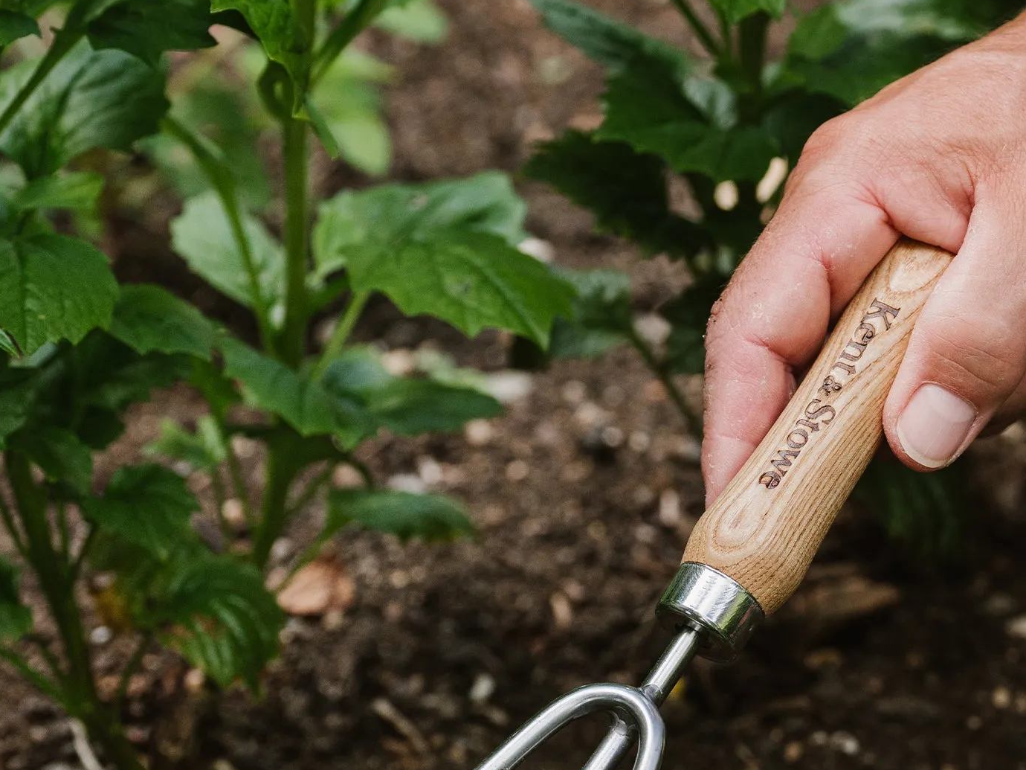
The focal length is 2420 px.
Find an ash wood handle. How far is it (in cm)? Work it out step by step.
Pixel: (818, 436)
Opposite edges: (736, 579), (925, 244)
Size in pixels = √((925 - 736)² + (579 - 244)²) = 385 px
Real size ≈ 9.2 cm
Distance from the camera = focal length × real size / size in pixels = 2420 × 9.2 / 385 = 57.8 cm
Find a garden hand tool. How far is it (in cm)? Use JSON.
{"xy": [708, 622], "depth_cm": 56.9}
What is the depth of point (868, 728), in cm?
77.3
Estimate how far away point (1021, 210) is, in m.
0.593
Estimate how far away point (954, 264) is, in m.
0.587
